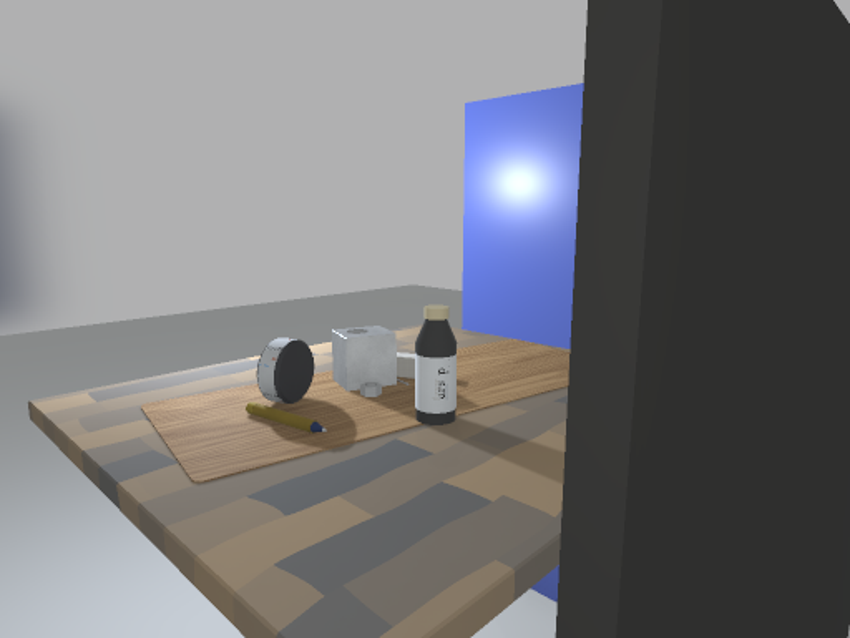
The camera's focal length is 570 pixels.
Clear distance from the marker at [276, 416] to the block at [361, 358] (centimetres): 12.9 centimeters
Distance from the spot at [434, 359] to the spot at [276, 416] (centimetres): 20.0 centimeters
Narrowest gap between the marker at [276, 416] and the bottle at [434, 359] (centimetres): 11.3 centimeters
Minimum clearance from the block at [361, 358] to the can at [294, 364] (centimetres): 4.4 centimeters
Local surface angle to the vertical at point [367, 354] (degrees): 0 degrees
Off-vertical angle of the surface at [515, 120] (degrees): 0 degrees
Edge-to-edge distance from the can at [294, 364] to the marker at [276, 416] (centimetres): 1.7 centimeters
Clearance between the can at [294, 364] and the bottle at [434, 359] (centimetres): 16.3 centimeters
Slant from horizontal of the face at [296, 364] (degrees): 90 degrees
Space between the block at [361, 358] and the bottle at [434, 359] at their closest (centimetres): 12.4 centimeters
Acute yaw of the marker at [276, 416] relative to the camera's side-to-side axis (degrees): 35 degrees
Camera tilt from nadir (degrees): 79 degrees
